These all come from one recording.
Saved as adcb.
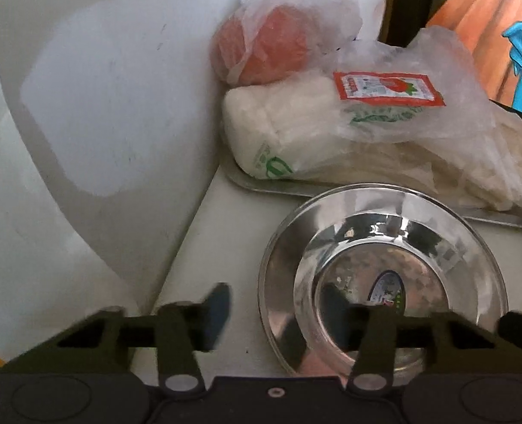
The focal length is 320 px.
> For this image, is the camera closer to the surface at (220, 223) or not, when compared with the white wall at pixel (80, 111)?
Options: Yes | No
No
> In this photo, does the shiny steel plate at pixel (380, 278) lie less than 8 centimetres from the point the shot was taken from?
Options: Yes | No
No
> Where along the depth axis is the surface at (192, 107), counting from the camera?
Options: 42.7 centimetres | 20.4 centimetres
20.4 centimetres
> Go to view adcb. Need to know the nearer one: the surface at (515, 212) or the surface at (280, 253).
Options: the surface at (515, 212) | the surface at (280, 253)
the surface at (280, 253)
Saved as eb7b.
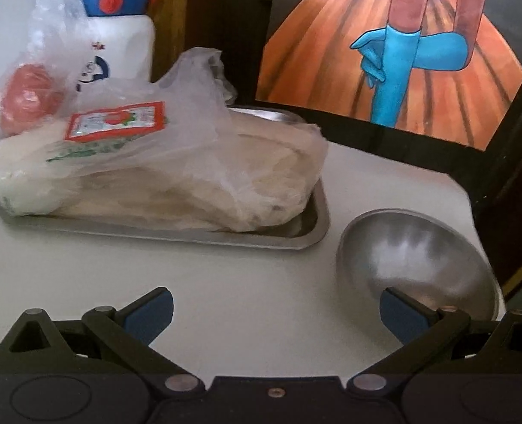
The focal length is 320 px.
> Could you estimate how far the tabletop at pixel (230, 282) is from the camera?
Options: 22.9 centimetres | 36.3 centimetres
22.9 centimetres
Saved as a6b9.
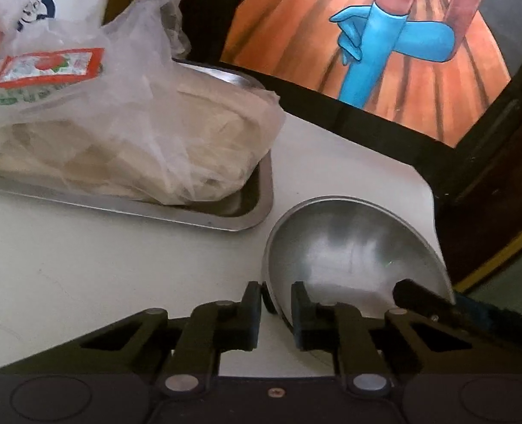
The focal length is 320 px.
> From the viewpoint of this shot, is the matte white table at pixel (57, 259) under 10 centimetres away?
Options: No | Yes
No
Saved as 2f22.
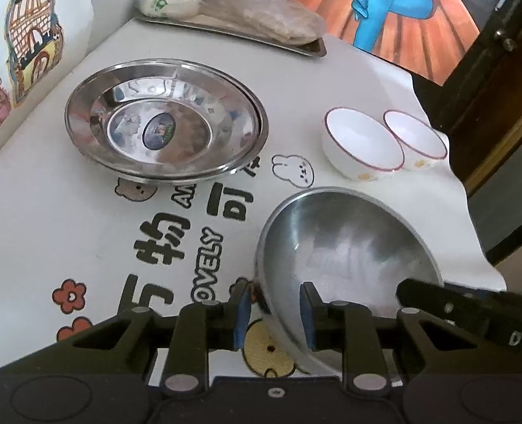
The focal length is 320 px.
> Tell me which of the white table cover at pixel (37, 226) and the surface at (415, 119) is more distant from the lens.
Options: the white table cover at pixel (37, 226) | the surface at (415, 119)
the surface at (415, 119)
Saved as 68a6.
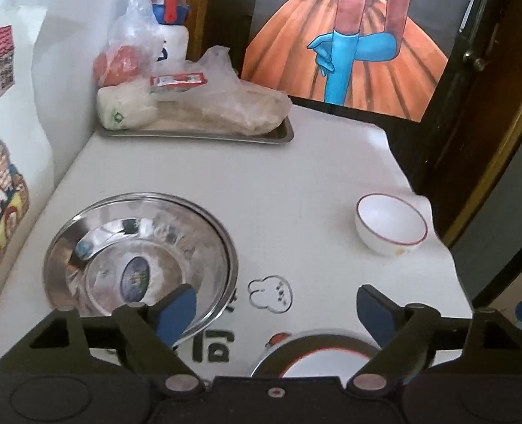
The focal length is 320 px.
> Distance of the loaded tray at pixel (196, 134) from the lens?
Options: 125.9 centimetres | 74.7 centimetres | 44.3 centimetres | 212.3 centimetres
44.3 centimetres
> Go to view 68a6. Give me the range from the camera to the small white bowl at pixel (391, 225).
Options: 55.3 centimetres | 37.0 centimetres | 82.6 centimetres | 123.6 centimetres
37.0 centimetres
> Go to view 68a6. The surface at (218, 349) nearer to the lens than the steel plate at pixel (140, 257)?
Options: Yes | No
Yes
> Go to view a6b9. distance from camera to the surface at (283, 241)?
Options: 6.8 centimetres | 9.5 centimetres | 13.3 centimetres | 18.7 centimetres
18.7 centimetres
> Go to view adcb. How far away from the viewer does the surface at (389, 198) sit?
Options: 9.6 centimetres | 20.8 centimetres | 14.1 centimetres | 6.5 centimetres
20.8 centimetres
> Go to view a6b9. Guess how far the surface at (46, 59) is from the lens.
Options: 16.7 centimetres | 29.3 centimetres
16.7 centimetres
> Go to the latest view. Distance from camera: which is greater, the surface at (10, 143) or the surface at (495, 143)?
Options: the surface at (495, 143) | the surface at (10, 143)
the surface at (495, 143)
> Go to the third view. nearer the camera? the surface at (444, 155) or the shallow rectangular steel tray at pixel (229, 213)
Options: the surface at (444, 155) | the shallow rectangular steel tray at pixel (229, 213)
the shallow rectangular steel tray at pixel (229, 213)
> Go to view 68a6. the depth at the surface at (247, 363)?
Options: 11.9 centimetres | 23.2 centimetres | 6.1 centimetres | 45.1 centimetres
23.2 centimetres
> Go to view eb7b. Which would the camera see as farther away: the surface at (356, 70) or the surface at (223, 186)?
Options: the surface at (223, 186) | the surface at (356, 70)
the surface at (356, 70)
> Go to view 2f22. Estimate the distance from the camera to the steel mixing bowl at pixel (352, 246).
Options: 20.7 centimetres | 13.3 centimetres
20.7 centimetres
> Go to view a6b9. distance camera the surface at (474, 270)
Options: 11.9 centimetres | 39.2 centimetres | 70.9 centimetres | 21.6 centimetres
70.9 centimetres
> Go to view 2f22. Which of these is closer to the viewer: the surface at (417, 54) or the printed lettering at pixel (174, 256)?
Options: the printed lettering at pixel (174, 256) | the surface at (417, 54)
the printed lettering at pixel (174, 256)
